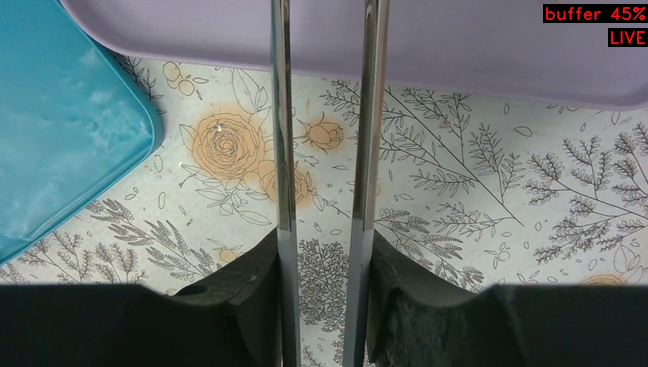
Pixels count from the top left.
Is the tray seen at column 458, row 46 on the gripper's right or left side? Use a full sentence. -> With respect to the fingers, the tray seen at column 458, row 46 is located on the right.
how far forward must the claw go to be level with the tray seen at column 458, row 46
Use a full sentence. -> Only counting the approach direction, the tray seen at column 458, row 46 is forward of the fingertip plane by 8cm.
